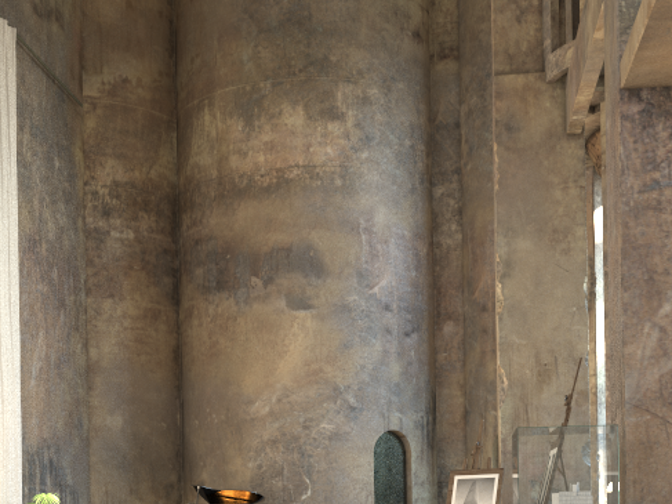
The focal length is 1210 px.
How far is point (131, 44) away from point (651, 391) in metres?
18.1

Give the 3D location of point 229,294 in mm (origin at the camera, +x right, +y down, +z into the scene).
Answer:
(-1965, 780, 22761)

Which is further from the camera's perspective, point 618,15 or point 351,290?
point 351,290

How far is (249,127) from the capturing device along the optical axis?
23184 millimetres

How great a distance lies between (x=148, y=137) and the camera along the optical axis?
2440 centimetres

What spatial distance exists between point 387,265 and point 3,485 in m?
8.56

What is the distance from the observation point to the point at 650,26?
7.64 metres

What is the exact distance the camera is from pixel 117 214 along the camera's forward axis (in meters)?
23.6

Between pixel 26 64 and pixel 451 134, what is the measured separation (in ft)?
27.3

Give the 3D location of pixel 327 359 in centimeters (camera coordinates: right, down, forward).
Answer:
(-14, 192, 2210)

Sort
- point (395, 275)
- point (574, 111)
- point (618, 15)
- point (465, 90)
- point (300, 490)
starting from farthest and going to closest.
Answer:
point (465, 90) > point (395, 275) > point (300, 490) > point (574, 111) > point (618, 15)

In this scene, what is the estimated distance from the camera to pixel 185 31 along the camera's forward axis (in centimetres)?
2474

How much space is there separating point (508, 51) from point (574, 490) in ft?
48.5

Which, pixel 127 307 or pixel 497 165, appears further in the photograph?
pixel 127 307

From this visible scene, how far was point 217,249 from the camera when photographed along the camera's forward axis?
23.1 meters

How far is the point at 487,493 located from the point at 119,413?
11083mm

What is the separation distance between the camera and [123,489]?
73.8ft

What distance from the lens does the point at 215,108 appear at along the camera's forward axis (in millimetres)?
23657

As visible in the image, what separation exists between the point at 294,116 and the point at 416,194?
2739 mm

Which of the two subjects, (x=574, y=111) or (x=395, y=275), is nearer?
(x=574, y=111)

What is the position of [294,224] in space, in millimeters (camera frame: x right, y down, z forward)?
(-756, -475, 22607)

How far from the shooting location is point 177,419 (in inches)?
937

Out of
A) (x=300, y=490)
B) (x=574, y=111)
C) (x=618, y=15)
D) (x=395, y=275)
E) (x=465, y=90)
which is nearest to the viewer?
(x=618, y=15)
